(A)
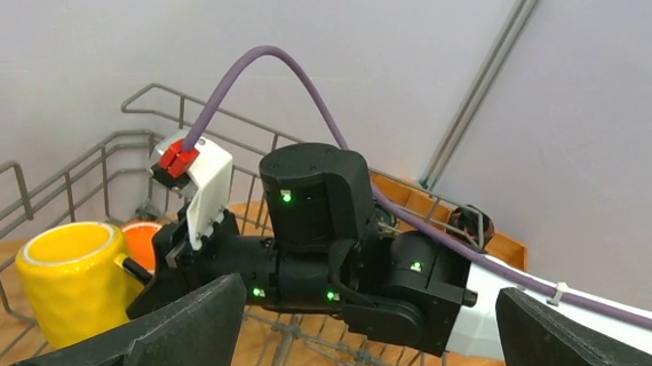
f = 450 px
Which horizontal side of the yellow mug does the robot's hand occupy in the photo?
right
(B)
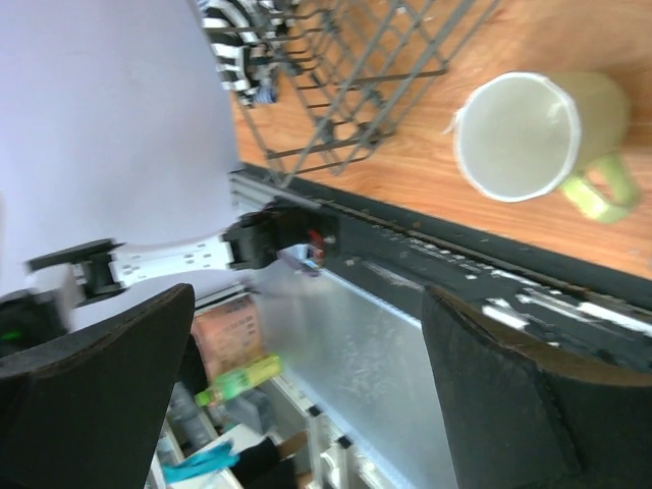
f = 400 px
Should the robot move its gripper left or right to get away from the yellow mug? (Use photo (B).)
left
